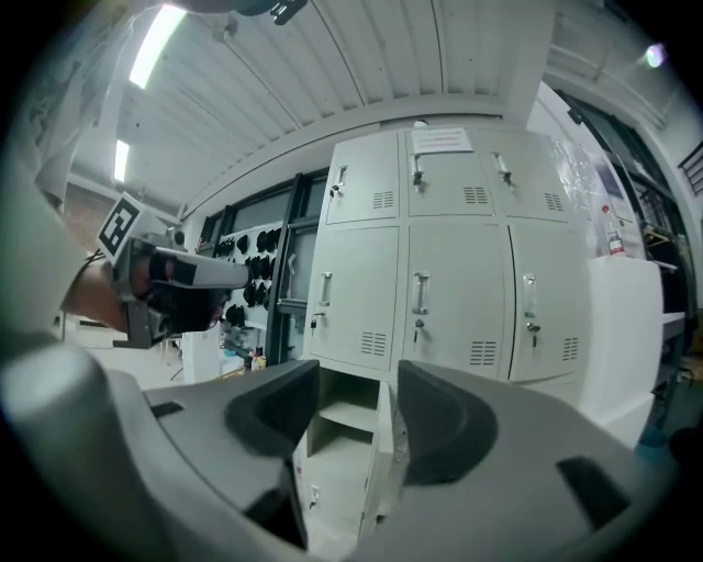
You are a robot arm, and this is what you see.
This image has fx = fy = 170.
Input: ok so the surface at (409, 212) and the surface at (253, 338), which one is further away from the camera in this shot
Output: surface at (253, 338)
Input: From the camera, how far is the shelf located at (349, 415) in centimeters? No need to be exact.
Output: 52
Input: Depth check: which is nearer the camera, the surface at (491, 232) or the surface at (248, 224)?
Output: surface at (491, 232)
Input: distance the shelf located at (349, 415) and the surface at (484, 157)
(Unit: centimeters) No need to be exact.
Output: 105
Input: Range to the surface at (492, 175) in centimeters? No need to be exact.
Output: 39
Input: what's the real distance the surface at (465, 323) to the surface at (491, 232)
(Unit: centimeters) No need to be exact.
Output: 26
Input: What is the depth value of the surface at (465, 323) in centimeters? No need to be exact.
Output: 37
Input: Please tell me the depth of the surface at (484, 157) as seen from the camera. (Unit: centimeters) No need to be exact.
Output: 41
